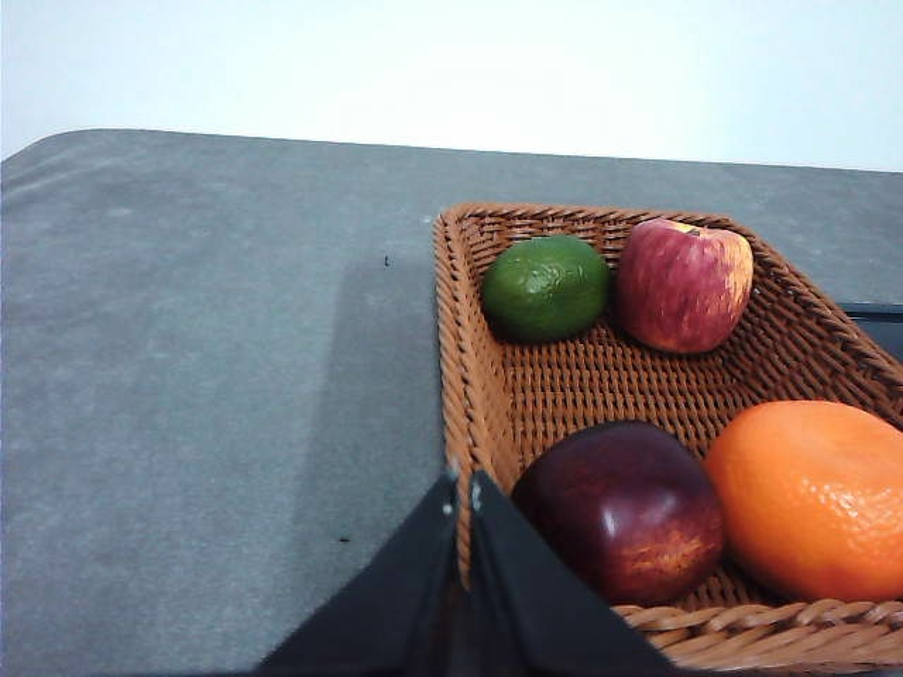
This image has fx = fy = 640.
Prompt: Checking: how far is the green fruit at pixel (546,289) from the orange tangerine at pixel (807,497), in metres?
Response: roughly 0.164 metres

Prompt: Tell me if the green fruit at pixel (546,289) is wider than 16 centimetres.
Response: nope

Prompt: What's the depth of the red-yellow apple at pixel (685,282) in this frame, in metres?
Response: roughly 0.328 metres

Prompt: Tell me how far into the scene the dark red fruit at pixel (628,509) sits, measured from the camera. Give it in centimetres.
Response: roughly 19.2 centimetres

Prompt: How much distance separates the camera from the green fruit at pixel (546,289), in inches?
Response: roughly 13.1 inches

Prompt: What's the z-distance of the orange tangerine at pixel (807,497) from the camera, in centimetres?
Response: roughly 20.6 centimetres

